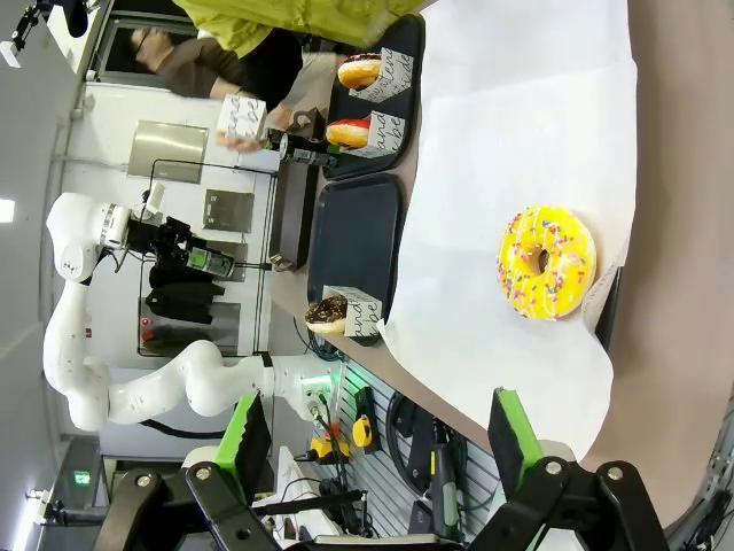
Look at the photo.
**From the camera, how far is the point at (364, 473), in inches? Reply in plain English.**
From where the picture was taken, the point at (364, 473) is about 37.0 in away.

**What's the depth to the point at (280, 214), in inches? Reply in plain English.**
Relative to the camera, the point at (280, 214) sits at a depth of 45.4 in.

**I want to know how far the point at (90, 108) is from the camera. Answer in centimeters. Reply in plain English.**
In this image, the depth of the point at (90, 108) is roughly 292.9 cm.

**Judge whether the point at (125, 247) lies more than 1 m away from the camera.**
no

